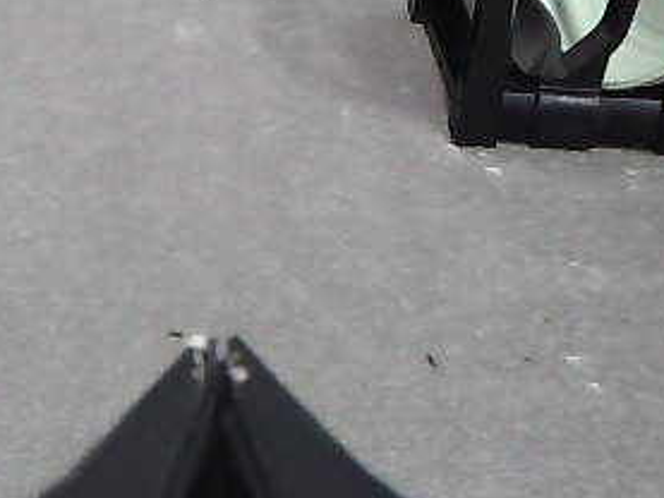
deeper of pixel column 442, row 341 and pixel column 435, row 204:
pixel column 435, row 204
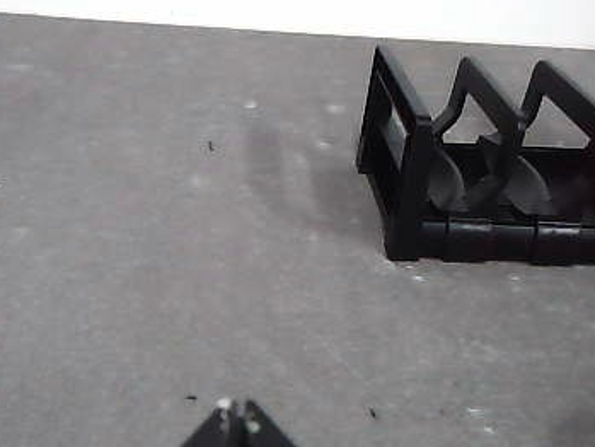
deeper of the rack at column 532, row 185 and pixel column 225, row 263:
rack at column 532, row 185
